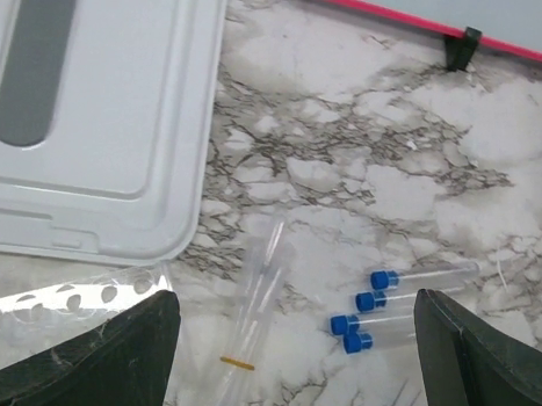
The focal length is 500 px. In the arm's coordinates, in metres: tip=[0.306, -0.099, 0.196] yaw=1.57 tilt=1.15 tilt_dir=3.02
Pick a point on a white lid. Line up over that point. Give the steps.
White lid: at (88, 196)
Going straight down, the gripper lands at: (230, 338)
Offset right in the image ≈ -0.089 m
Offset up in the image ≈ 0.081 m
Image right, in the arm's axes = (cos(yaw), sin(yaw)) = (cos(1.57), sin(1.57)) = (0.001, 1.000)
Image up, in the arm's axes = (-sin(yaw), cos(yaw)) = (-1.000, 0.001)
Move = offset right · image right + offset up · image up = -0.089 · (0.001, 1.000) + 0.081 · (-1.000, 0.001) = (-0.081, -0.089) m
Goal = tip + move = (0.306, -0.099) + (-0.081, -0.089) = (0.225, -0.188) m
Length of the move = √((-0.081)² + (-0.089)²) = 0.120 m
Lined up before the move (within 0.02 m)? 0.120 ≥ 0.02, so no
